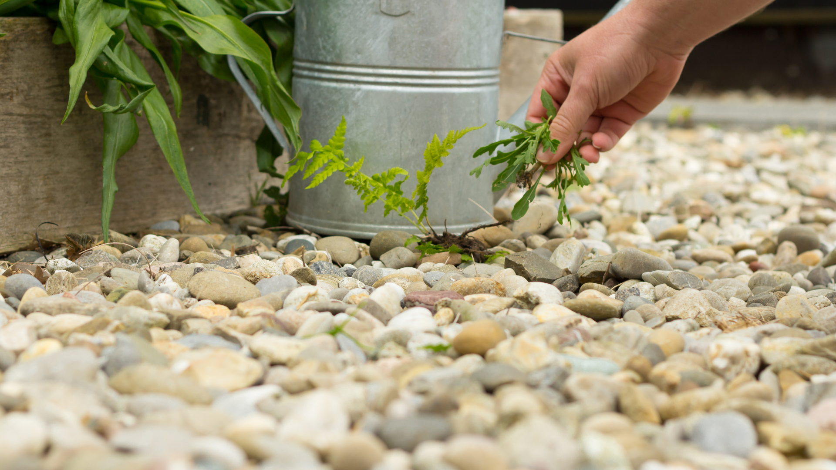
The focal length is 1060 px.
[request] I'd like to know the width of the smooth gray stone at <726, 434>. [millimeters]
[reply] 23 mm
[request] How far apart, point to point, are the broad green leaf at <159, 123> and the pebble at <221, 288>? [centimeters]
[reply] 18.2 cm
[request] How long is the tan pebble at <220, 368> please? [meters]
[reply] 0.052 m
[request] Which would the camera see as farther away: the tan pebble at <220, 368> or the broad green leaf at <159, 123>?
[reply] the broad green leaf
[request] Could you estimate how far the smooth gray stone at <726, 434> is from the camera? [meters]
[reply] 0.584 m
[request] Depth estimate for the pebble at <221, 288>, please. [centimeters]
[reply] 76.5 cm
